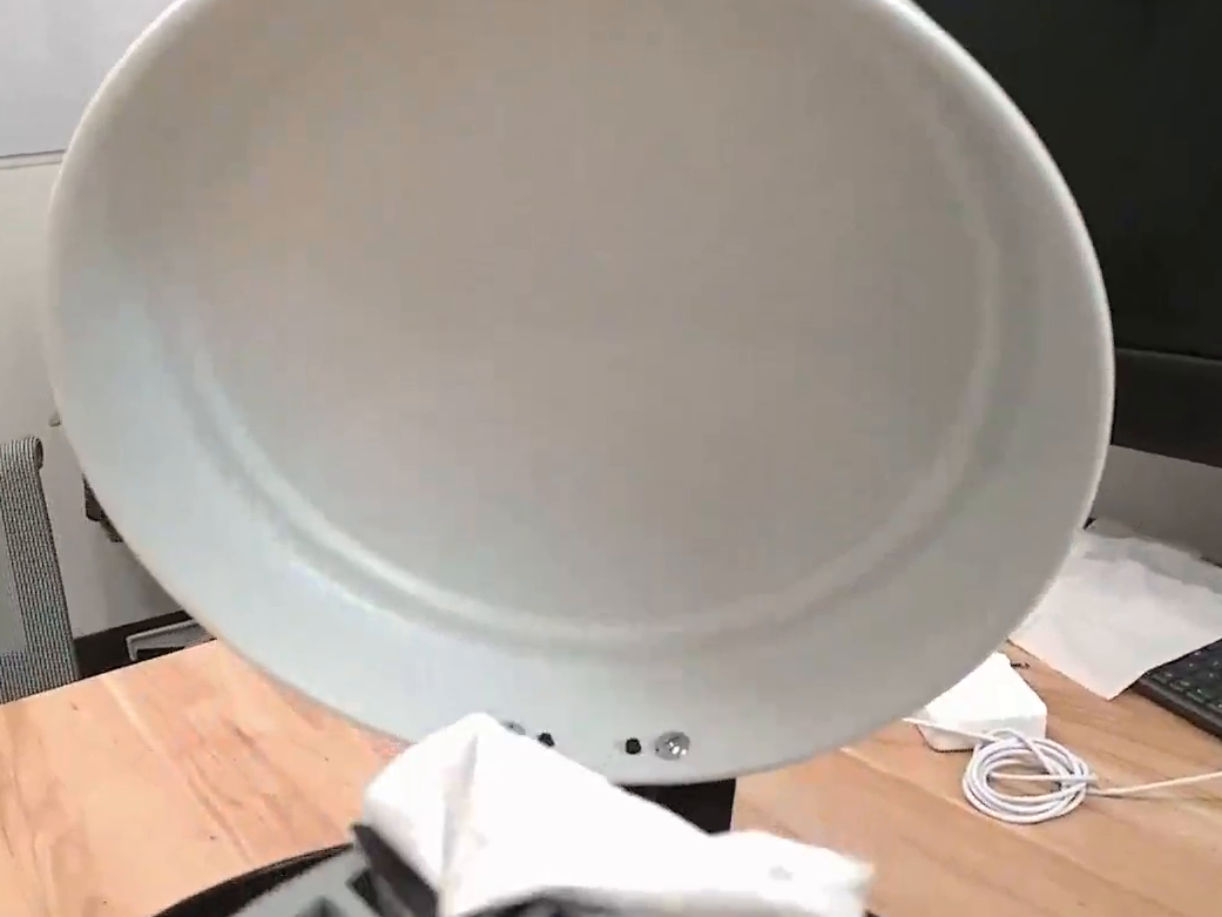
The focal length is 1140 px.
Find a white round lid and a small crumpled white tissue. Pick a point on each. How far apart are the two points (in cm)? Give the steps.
White round lid: pixel (579, 332), depth ≈ 20.3 cm
Small crumpled white tissue: pixel (579, 841), depth ≈ 12.2 cm
Gap in the image plane ≈ 7.1 cm
Depth gap = 20.3 − 12.2 = 8.1 cm
Distance = √(gap in the image plane² + depth gap²) = √(7.1² + 8.1²) = 10.8 cm
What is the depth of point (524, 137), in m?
0.171
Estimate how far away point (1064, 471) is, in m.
0.170
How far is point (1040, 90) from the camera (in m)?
0.836
